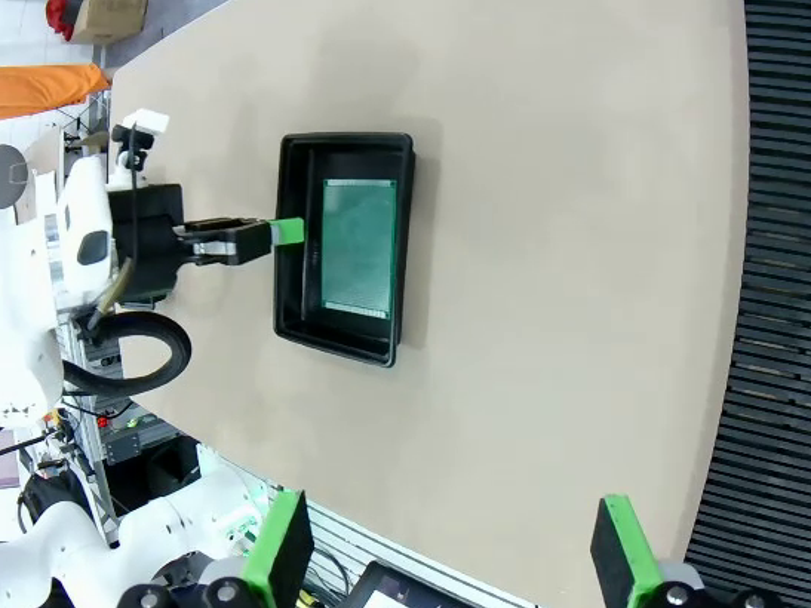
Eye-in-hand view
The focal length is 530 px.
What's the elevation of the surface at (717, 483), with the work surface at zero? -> 2.1 cm
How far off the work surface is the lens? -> 34.6 cm
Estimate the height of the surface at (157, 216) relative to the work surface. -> 16.4 cm
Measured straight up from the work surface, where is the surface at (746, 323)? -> 2.1 cm
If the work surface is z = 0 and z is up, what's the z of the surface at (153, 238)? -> 17.1 cm
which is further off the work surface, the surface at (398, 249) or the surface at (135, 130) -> the surface at (135, 130)
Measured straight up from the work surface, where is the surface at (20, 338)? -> 28.0 cm
